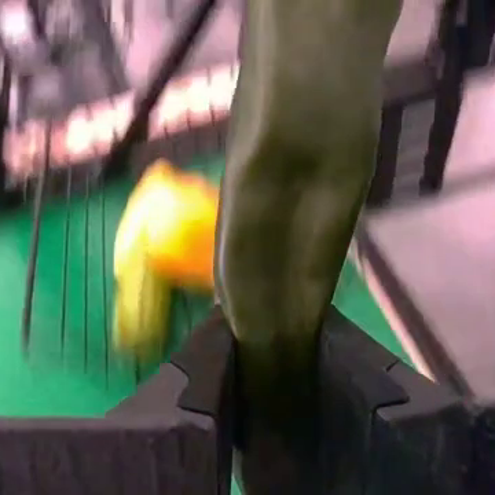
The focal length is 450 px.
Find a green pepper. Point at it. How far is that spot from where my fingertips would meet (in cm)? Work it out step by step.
Where the fingertips would meet: at (270, 329), depth: about 11.0 cm
Green pepper: at (305, 105), depth: about 7.5 cm
Forward = object depth - fingertip depth = 7.5 - 11.0 = -3.5 cm
Right of the fingertips: about 0.3 cm
Down from the fingertips: about -4.4 cm
Total distance = sqrt(forward^2 + right^2 + down^2) = sqrt((-3.5)^2 + 0.3^2 + (-4.4)^2) = 5.6 cm
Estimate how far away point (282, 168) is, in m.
0.078
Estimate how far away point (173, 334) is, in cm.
38.8
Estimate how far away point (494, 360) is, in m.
1.157
